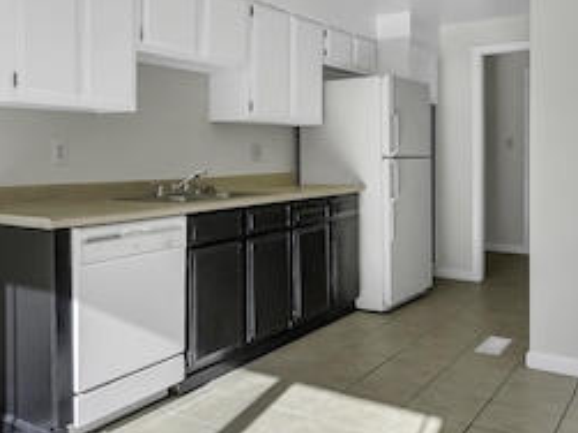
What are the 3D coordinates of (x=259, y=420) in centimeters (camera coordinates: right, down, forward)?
(-13, 85, 293)

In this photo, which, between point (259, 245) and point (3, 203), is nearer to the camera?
point (3, 203)

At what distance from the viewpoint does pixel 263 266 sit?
3.72 meters

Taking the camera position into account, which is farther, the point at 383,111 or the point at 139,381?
the point at 383,111

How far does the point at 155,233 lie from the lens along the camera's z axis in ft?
9.68

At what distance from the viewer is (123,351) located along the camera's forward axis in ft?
9.33

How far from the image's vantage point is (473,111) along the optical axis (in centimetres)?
558

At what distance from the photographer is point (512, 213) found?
23.4 feet

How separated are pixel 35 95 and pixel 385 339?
251 centimetres

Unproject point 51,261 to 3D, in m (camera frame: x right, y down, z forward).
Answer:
(-0.92, 0.16, 2.52)

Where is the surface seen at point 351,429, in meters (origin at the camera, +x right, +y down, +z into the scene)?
(0.25, 0.86, 2.84)

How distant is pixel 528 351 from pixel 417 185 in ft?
5.55

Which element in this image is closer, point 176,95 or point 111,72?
point 111,72

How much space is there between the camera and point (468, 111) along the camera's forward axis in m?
5.61

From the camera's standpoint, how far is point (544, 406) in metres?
3.07

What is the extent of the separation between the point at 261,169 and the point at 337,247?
0.81 metres

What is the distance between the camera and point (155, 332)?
3.00 metres

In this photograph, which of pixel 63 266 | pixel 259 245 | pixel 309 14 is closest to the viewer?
pixel 63 266

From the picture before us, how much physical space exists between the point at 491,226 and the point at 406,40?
281 centimetres

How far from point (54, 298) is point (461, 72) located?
4.22 m

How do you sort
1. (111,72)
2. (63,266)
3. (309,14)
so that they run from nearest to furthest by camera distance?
(63,266), (111,72), (309,14)

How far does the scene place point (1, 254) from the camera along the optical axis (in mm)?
2724

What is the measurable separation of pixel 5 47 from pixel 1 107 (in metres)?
0.37
